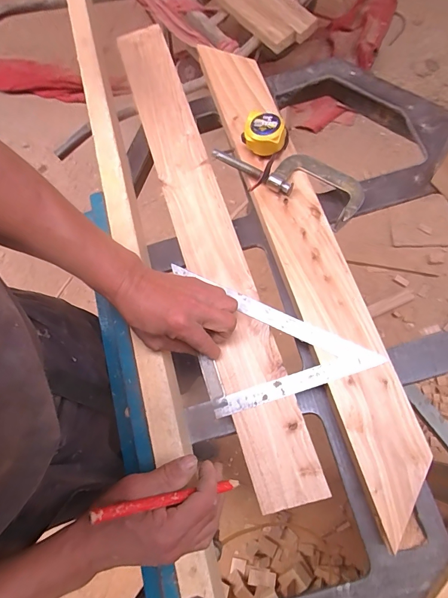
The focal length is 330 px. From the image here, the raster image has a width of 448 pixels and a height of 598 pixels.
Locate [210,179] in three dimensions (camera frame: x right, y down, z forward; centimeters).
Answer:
(-1.8, -17.0, 51.3)

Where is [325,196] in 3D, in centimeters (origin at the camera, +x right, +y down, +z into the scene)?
(15.3, -14.9, 51.3)

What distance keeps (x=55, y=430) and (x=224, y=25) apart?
1771 millimetres

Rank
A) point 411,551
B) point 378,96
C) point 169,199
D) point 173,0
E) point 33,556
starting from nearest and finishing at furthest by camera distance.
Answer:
point 33,556 → point 411,551 → point 169,199 → point 378,96 → point 173,0

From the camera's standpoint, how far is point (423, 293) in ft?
4.122

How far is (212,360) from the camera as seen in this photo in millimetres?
407

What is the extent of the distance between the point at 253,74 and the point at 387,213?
967mm

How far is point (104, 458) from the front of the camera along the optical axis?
44.9 cm

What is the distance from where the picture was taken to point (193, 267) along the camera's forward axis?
470 millimetres

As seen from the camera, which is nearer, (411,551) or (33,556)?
(33,556)

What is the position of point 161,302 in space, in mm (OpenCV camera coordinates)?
(-66, 6, 363)

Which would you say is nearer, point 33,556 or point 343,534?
point 33,556

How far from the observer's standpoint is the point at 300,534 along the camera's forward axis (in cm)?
97.2

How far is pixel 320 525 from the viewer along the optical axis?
0.967 meters

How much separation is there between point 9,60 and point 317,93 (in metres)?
2.230

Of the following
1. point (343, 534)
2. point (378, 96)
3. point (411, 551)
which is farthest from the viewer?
point (343, 534)

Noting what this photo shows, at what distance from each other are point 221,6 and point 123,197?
4.890 feet

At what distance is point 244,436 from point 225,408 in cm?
4.0

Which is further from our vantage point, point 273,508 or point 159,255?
point 159,255

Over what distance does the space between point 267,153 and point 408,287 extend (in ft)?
3.345

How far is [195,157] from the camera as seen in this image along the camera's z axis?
1.768 ft

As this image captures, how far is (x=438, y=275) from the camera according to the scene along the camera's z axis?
1269 mm

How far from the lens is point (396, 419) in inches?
13.97
